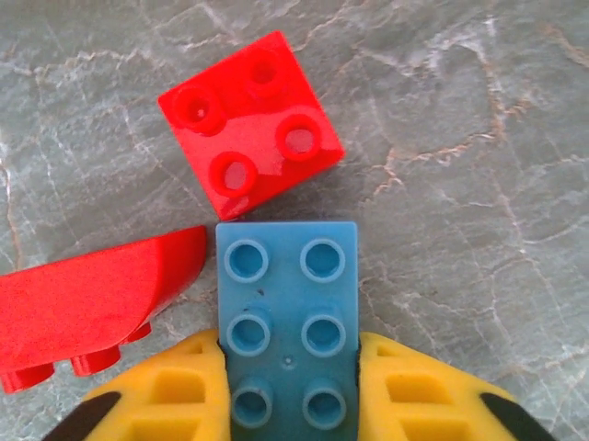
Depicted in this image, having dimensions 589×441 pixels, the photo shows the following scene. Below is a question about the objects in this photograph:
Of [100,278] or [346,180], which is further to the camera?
[346,180]

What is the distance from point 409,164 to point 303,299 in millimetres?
47

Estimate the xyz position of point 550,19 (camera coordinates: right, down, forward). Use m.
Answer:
(0.066, -0.052, 0.094)

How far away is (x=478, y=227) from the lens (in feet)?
0.320

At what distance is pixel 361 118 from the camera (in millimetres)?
97

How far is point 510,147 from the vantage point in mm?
96

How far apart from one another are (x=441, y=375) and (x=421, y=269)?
3.5 centimetres

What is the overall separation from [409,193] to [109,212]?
0.083 meters

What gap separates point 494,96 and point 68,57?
0.117 m

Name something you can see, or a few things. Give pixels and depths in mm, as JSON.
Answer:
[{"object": "red square brick", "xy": [250, 124], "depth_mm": 78}, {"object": "light blue brick", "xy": [291, 312], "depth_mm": 79}, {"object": "red sloped brick", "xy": [92, 308], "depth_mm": 71}]

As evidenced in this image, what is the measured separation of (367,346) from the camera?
0.082 meters

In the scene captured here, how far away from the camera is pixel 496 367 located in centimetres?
10.0

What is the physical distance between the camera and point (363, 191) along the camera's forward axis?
0.321 ft

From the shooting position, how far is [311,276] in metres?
0.076

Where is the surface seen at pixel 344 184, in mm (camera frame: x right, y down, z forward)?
(13, -9, 98)

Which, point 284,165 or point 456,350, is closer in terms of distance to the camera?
point 284,165

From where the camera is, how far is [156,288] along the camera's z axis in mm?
71
